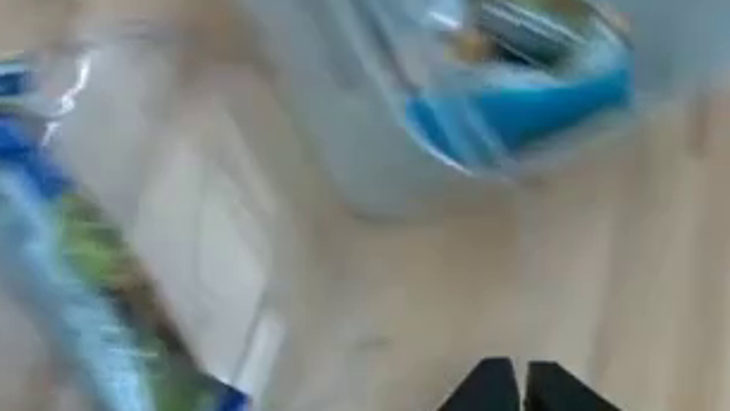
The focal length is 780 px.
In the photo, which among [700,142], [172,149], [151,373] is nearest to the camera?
[151,373]

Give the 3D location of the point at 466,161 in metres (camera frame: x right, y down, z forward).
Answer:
(0.028, -0.012, 0.212)

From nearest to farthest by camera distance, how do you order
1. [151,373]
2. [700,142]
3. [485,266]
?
[151,373] → [485,266] → [700,142]

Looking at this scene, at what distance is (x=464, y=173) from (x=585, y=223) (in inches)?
5.08

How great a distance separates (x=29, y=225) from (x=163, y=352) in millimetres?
52

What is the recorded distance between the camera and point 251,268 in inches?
10.63

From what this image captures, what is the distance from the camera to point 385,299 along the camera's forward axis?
28.2cm

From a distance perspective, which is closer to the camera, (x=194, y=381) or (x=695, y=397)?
(x=194, y=381)

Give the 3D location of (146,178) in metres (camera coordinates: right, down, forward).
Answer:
(-0.072, -0.009, 0.268)

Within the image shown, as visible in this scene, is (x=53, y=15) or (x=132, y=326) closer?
(x=132, y=326)

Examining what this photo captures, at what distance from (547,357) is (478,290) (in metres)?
0.039

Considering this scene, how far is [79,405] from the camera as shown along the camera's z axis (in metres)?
0.240

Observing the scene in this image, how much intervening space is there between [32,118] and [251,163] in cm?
7.0

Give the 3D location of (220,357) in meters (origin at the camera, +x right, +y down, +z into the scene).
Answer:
(-0.047, 0.050, 0.258)

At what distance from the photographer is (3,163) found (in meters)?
0.232

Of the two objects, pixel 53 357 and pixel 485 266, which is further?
pixel 485 266

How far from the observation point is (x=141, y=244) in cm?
26.1

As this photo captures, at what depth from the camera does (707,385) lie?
317 millimetres

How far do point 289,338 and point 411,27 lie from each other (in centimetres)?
11.9

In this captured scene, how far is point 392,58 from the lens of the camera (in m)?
0.209

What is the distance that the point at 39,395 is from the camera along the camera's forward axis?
0.238 meters

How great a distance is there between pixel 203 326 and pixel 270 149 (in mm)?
68

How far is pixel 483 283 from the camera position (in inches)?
11.69
